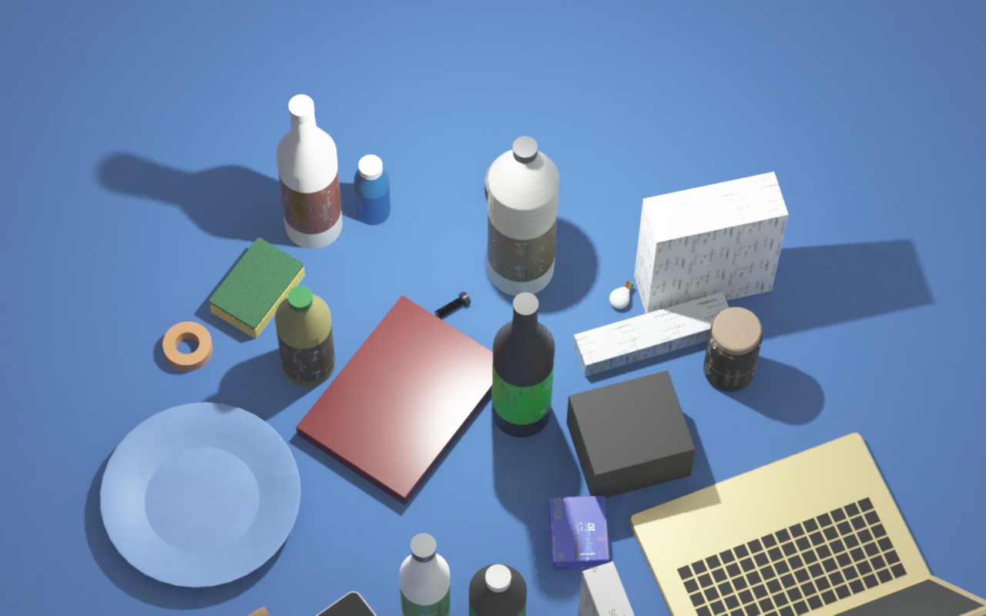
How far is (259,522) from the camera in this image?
333.7 centimetres

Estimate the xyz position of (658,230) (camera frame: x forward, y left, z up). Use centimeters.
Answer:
(330.1, -20.4, 9.6)

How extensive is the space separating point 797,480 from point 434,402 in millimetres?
469

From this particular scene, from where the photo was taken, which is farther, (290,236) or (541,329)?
(290,236)

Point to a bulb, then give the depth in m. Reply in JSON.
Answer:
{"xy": [621, 296], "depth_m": 3.465}

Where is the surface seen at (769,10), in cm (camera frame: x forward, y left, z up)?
(369.7, -38.3, 41.2)

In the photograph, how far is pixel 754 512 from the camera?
10.969 feet

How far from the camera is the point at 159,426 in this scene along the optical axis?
338.2 centimetres

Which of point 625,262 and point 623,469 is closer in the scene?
point 623,469

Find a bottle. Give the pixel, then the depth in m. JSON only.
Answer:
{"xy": [305, 338], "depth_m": 3.311}

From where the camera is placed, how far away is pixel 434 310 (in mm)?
3481

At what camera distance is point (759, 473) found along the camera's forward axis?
3367 mm

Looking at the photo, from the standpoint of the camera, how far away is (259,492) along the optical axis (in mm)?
3358

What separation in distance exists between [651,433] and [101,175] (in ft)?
2.734

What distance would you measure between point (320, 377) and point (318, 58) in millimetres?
494

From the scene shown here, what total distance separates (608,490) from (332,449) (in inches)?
13.85

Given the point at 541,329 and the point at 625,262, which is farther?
the point at 625,262

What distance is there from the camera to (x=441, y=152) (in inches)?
141.33

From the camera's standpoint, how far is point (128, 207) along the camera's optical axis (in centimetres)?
354.7
